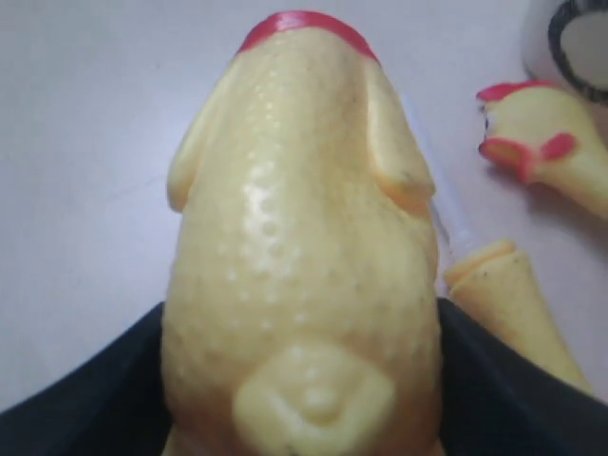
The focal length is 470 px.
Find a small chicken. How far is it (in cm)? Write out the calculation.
Location: (541, 132)
Edge pixels: (530, 182), (570, 95)
Size in pixels = √((570 - 530)² + (182 - 95)²) = 96 px
Actual size ≈ 5.0 cm
Distance = focal length × actual size / size in pixels = 470 × 5.0 / 96 = 24.5 cm
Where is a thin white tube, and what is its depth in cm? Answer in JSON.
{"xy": [465, 241], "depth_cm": 25.3}
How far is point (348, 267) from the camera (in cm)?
8.5
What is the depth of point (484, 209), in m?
0.26
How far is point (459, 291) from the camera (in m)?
0.22
